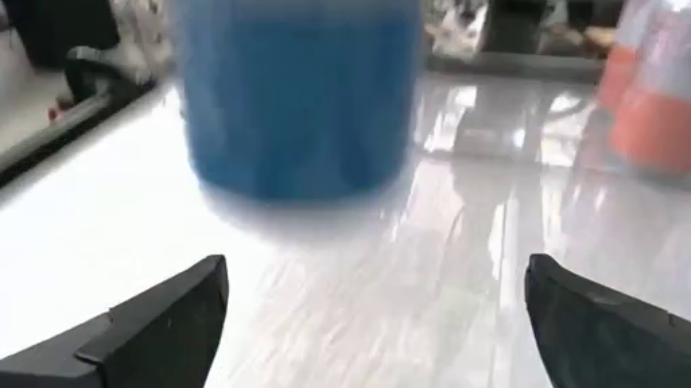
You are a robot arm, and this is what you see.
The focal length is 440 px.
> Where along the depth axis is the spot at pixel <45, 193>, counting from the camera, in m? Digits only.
0.344
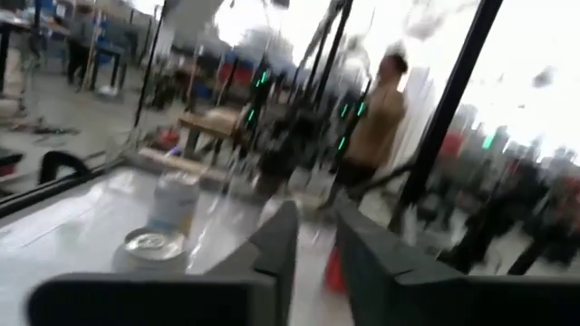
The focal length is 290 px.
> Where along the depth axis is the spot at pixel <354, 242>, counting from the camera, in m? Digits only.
0.080
